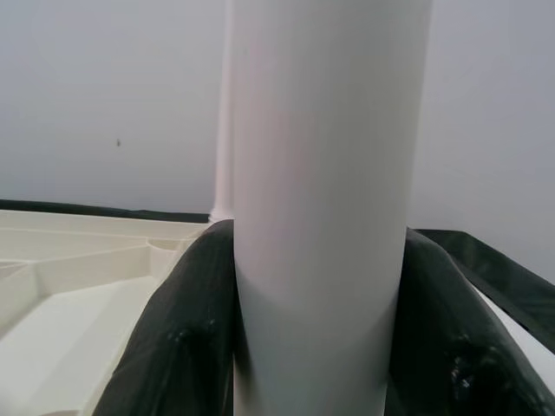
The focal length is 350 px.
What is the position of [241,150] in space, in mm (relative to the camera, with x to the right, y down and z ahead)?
(-7, -10, 64)

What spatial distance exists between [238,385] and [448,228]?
0.583m

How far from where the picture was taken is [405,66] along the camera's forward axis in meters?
0.059

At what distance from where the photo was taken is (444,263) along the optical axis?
6.7 centimetres

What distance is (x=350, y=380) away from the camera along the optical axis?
67 millimetres

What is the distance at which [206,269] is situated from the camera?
6.4 cm

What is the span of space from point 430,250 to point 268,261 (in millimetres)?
33

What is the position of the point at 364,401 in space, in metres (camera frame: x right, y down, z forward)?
(0.017, 0.039, 0.069)

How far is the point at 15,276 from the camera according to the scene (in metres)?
0.282

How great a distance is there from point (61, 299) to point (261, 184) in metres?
0.285

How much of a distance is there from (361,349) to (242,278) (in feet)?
0.086

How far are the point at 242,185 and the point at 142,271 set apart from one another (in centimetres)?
29.2

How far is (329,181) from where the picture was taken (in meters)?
0.059

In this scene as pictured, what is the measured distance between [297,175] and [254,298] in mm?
25

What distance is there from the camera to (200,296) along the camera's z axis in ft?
0.192

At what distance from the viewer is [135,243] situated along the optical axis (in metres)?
0.362

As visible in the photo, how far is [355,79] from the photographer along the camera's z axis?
57 mm

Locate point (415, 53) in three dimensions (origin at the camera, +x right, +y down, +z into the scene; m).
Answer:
(0.024, -0.026, 0.060)
